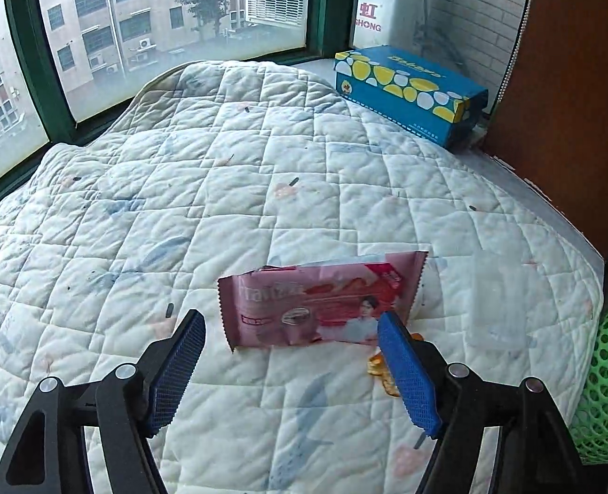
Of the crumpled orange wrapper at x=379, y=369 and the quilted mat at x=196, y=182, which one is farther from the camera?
quilted mat
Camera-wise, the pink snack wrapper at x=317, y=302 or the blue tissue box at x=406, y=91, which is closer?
pink snack wrapper
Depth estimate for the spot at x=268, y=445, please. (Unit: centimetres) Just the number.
16.0
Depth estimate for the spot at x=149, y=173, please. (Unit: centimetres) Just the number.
31.0
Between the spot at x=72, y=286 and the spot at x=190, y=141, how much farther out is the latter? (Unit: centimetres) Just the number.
13.7
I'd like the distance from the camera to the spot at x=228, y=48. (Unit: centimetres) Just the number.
49.0
